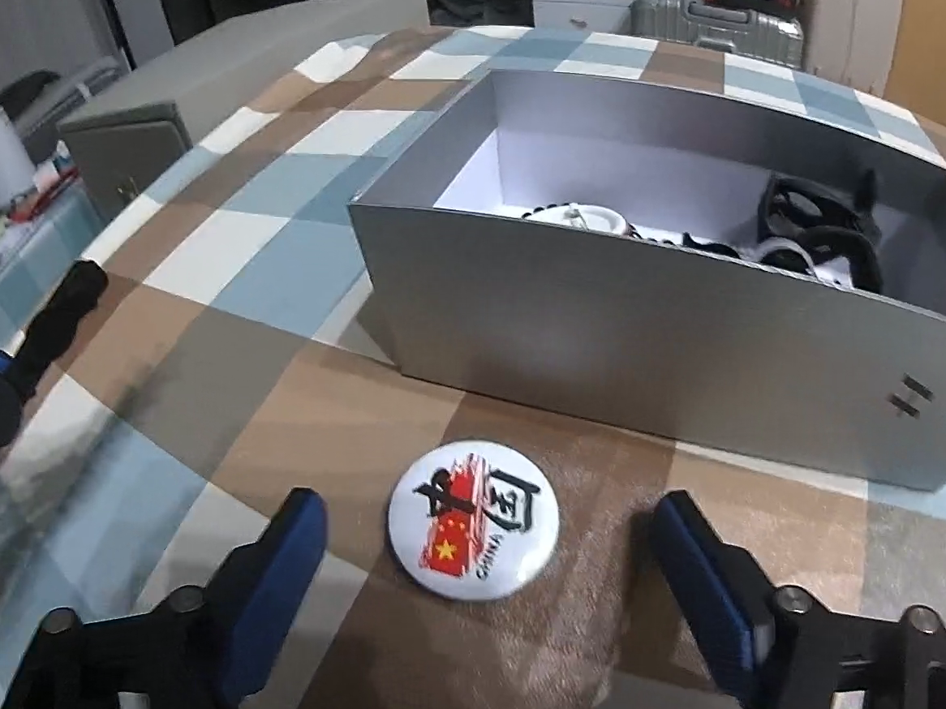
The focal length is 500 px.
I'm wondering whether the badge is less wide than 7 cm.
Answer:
yes
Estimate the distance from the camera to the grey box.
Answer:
Approximately 10.4 cm.
